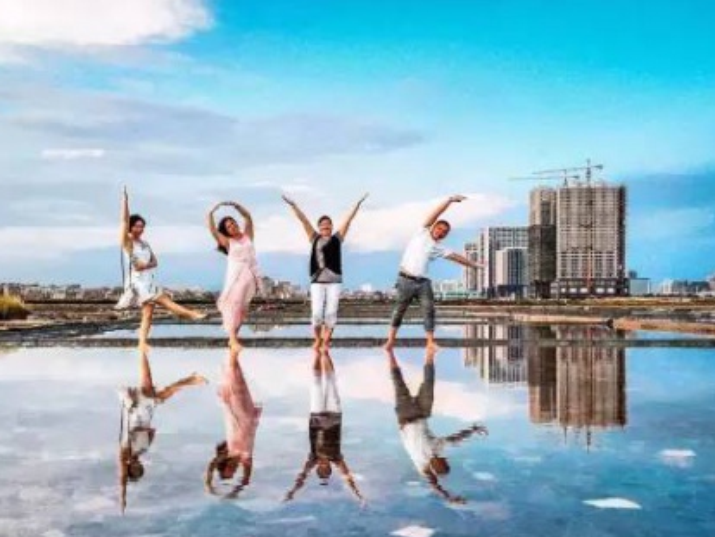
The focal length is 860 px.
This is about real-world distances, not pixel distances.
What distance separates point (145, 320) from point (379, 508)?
12.8 metres

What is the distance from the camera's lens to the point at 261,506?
16.5 ft

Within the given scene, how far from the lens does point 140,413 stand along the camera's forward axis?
8.94 meters

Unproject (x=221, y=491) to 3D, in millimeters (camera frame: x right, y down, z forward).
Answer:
(-866, 1425, 5424)

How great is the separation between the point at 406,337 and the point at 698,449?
1753 cm

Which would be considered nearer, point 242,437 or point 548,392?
point 242,437

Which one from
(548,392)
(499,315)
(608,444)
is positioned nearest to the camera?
(608,444)

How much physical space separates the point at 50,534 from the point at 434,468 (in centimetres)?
269

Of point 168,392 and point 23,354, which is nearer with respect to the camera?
point 168,392

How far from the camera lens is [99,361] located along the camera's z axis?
15406 mm

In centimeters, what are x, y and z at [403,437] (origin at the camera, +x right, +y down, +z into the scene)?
(39, 146, 734)

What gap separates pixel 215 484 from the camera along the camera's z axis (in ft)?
18.4

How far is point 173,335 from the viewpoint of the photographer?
2426cm

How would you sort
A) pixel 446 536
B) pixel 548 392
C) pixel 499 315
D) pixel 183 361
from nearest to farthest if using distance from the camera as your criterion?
pixel 446 536 → pixel 548 392 → pixel 183 361 → pixel 499 315

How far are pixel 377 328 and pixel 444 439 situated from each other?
22479 millimetres

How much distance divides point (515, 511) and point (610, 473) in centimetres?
136

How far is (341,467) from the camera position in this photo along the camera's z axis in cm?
612

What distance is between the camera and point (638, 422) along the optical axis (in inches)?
328

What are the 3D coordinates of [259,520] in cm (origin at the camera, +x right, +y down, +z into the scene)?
(-54, 141, 473)

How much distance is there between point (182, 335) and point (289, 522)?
2022 cm

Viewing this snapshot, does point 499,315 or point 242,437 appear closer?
point 242,437

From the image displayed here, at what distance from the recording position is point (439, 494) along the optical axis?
5.30 meters

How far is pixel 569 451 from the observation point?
6.79 meters
